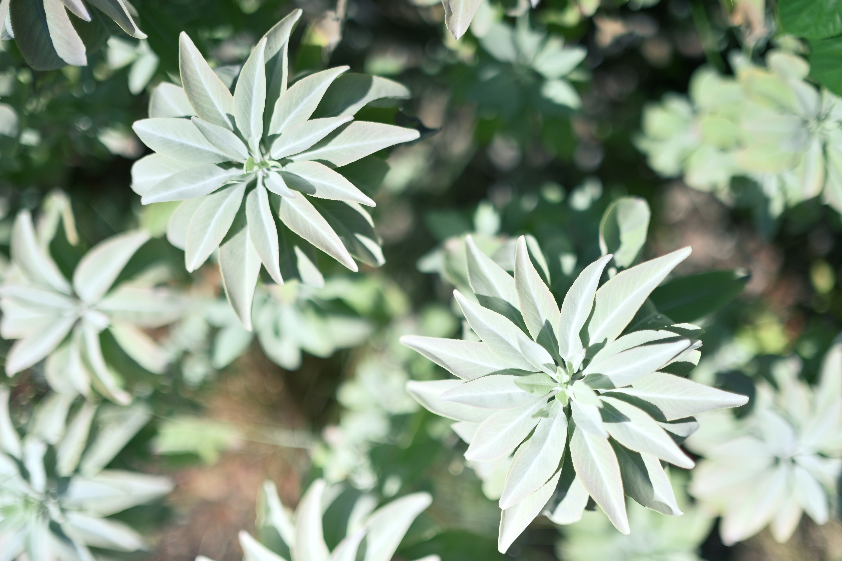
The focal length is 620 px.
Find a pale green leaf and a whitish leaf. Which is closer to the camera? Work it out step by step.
Pale green leaf: at (356, 142), depth ≈ 24.4 cm
Whitish leaf: at (681, 395), depth ≈ 22.0 cm
Comparison: 22.0 < 24.4
Closer to the camera: whitish leaf
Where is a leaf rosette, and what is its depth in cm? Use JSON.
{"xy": [568, 388], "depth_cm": 24.1}
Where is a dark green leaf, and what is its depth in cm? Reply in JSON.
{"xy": [699, 293], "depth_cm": 29.6}
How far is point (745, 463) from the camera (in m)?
0.34
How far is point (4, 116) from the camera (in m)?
0.30
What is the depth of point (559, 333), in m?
0.24
